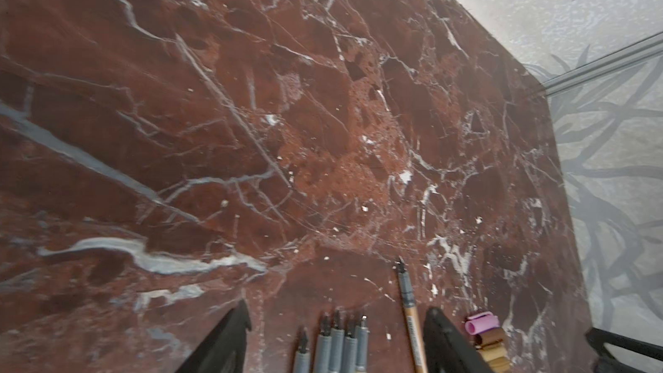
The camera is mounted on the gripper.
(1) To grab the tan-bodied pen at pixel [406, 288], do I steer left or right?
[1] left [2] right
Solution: 2
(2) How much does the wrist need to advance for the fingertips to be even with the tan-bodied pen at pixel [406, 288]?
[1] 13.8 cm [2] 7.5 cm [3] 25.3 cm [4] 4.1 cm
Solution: 1
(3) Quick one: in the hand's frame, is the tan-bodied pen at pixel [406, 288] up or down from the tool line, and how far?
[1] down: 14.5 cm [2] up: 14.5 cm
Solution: 1
